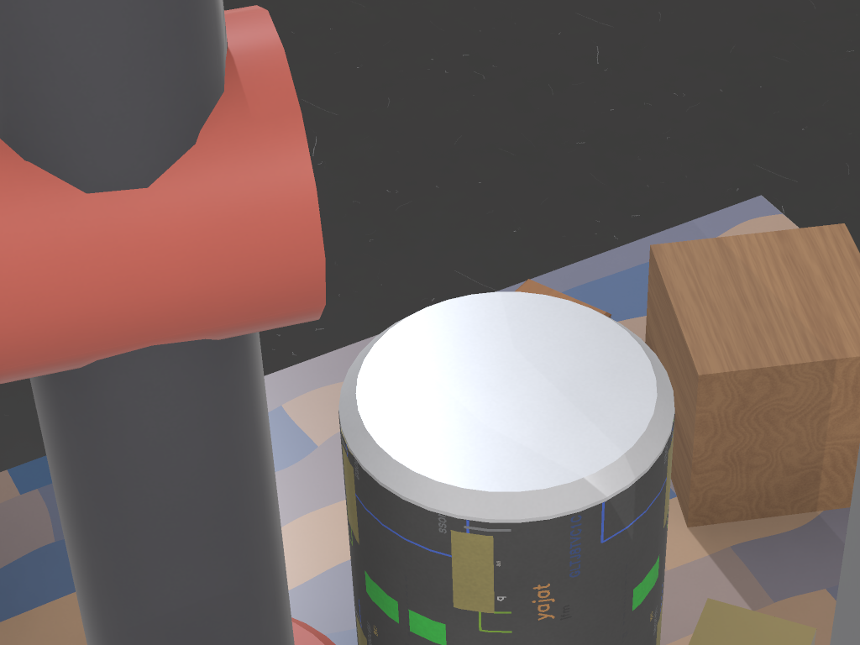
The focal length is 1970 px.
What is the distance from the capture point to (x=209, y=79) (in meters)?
0.33

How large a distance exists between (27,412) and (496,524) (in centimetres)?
150.3

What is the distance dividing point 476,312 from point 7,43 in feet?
0.54

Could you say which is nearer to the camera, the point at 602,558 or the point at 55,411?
the point at 55,411

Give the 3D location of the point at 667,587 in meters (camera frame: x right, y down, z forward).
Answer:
(0.064, 0.072, 0.532)

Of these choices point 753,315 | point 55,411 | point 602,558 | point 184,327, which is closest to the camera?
point 184,327

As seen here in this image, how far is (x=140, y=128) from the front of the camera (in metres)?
0.33

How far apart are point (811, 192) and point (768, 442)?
62.76 inches

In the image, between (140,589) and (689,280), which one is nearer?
(140,589)

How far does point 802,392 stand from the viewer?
521 millimetres

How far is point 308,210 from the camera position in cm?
34.1

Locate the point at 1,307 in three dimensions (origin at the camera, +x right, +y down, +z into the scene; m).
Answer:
(-0.073, -0.002, 0.334)

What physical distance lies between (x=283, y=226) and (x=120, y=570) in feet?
0.31

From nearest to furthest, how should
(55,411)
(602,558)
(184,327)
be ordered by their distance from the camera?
(184,327), (55,411), (602,558)

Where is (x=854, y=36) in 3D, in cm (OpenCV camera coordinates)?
(50.1, -33.8, 232.1)

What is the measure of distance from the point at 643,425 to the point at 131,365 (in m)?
0.12

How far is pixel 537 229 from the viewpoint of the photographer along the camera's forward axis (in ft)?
6.73

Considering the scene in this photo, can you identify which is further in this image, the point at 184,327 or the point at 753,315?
the point at 753,315

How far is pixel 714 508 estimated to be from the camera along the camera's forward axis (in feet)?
1.79

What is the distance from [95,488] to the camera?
0.38m

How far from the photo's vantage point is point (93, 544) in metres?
0.39

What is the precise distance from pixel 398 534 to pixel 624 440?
0.171ft

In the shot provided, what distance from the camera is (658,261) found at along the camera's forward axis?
21.63 inches
